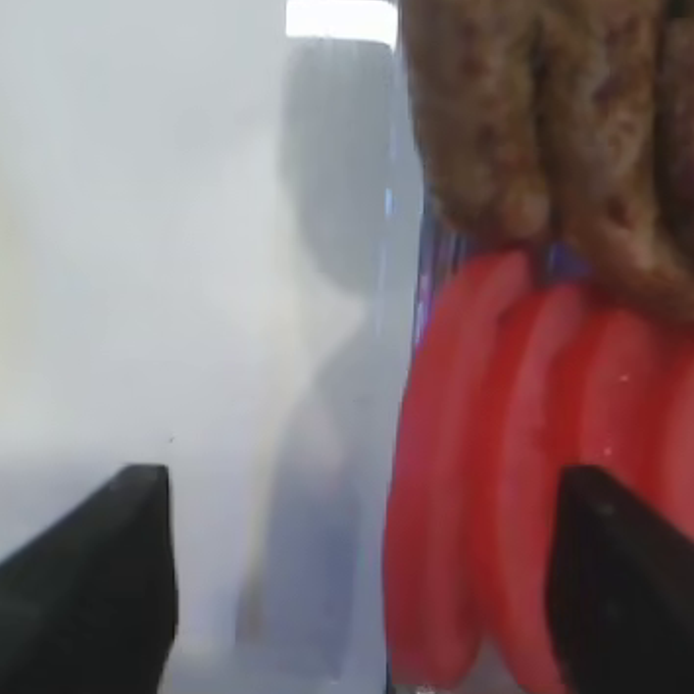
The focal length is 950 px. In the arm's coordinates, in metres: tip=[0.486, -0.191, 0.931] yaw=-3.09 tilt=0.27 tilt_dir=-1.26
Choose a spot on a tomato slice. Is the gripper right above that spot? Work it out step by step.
Tomato slice: at (432, 620)
Spot straight below the gripper: (374, 480)
Offset right in the picture: about 0.010 m
Offset up in the picture: about -0.025 m
Picture right, in the arm's axes = (cos(yaw), sin(yaw)) = (cos(-3.09), sin(-3.09)) = (-0.999, -0.052)
Picture up, in the arm's axes = (-sin(yaw), cos(yaw)) = (0.052, -0.999)
Move = offset right * picture right + offset up * picture up = 0.010 * (-0.999, -0.052) + (-0.025) * (0.052, -0.999) = (-0.011, 0.024) m
New position = tip + move = (0.486, -0.191) + (-0.011, 0.024) = (0.475, -0.167) m
Length of the move = sqrt((-0.011)^2 + 0.024^2) = 0.026 m
Lined up (within 0.02 m)? 0.026 >= 0.02, so no
